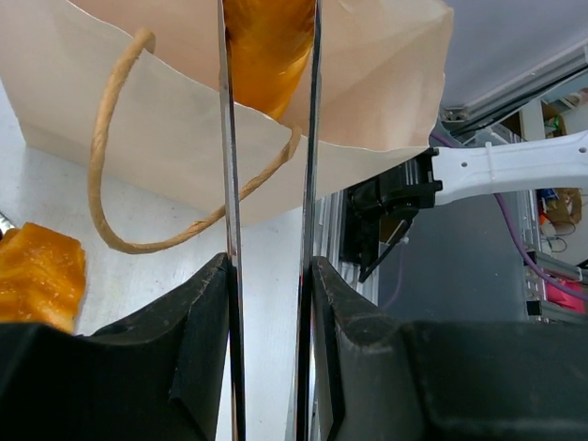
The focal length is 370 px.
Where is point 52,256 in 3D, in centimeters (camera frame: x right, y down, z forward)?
(-21.4, 3.2, 31.8)

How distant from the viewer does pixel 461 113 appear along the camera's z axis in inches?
30.06

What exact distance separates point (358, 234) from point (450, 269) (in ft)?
0.740

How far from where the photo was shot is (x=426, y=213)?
68.0 centimetres

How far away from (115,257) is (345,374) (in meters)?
0.390

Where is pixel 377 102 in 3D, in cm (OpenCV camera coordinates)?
(6.4, -9.1, 28.4)

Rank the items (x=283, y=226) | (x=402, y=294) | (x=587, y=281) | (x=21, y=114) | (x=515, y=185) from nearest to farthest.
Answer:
1. (x=21, y=114)
2. (x=515, y=185)
3. (x=283, y=226)
4. (x=402, y=294)
5. (x=587, y=281)

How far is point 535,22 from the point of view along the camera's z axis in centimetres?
57.6

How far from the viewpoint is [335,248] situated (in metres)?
0.555

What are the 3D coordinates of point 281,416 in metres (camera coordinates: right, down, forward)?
(-0.015, 0.241, 0.450)

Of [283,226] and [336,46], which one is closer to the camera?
[336,46]

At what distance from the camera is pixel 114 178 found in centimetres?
41.4

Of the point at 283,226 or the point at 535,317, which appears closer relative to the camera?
the point at 283,226

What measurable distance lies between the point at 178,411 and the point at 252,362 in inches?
15.60

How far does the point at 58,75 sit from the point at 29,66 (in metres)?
0.019

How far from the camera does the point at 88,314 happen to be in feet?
1.213

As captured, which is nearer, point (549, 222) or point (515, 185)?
point (515, 185)

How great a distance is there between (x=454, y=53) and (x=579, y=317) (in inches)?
25.74

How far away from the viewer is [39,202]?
0.371 meters

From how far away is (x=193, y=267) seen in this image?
0.437 meters

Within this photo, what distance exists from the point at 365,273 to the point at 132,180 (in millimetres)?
349

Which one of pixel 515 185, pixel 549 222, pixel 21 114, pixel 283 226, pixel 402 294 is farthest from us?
pixel 549 222

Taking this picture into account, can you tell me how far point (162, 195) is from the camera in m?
0.438
